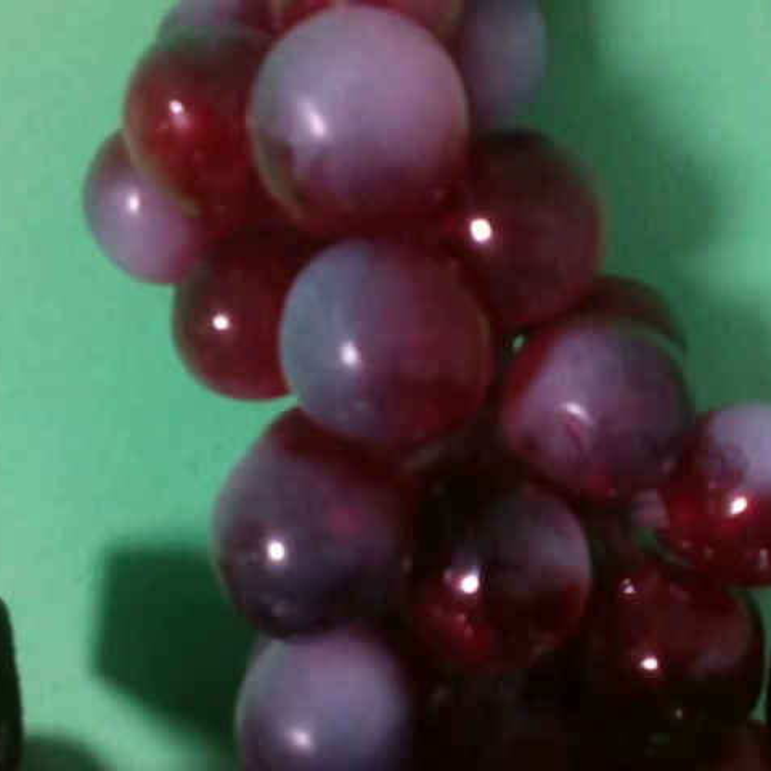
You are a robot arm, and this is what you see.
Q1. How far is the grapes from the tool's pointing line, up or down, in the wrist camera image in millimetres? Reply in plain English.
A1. The up/down move of the end effector in its own frame that lines it up with the grapes is 46 millimetres up.

